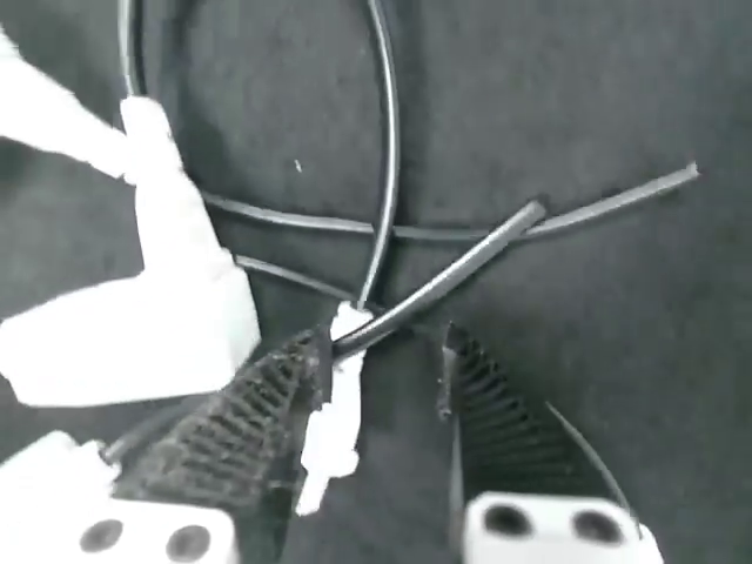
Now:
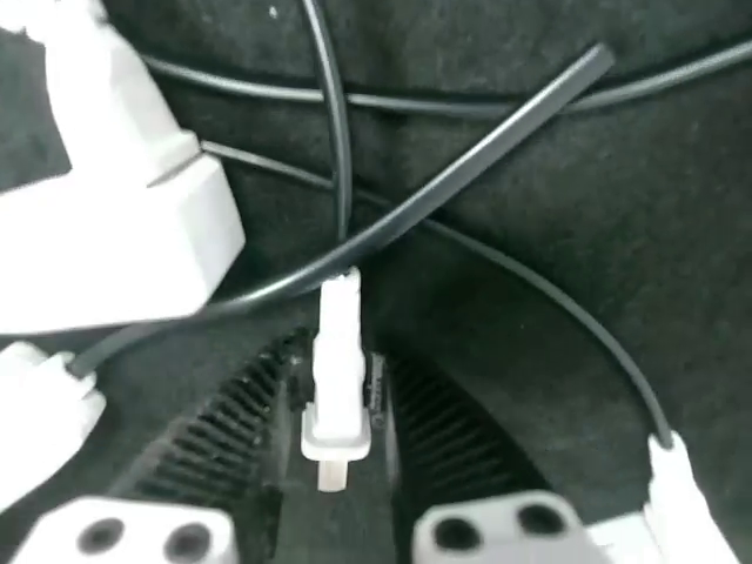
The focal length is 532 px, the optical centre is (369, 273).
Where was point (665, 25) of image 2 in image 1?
[580, 179]
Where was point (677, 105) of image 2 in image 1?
[597, 235]
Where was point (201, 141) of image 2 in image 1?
[235, 256]
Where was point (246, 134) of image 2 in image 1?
[272, 252]
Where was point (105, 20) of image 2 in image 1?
[182, 169]
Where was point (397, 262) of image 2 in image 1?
[388, 358]
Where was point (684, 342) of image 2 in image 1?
[636, 434]
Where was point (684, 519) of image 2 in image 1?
out of view
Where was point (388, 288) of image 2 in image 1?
[380, 381]
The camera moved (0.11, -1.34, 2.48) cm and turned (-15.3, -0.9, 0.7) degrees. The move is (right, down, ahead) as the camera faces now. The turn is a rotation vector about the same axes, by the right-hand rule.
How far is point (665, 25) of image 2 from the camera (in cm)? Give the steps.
Match in image 1: (580, 179)
Lens distortion: small
With the camera's turn undone = (580, 179) rotated by (15.3, 0.9, -0.7) degrees = (607, 17)
Shift in x = 607 - 665 = -58 px
Pixels from centre = 607 - 369 = 238 px
Depth = (focal length * move right - pixels from centre * move ahead) / shift = (532 * 0.11 - 238 * 2.48) / (-58) = (58.52 - 590.24) / (-58) = -531.72 / (-58) = 9.2 cm
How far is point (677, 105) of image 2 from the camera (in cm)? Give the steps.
Match in image 1: (597, 235)
Lens distortion: small
With the camera's turn undone = (597, 235) rotated by (15.3, 0.9, -0.7) degrees = (619, 82)
Shift in x = 619 - 677 = -58 px
Pixels from centre = 619 - 369 = 250 px
Depth = (focal length * move right - pixels from centre * move ahead) / shift = (532 * 0.11 - 250 * 2.48) / (-58) = (58.52 - 620) / (-58) = -561.48 / (-58) = 9.7 cm
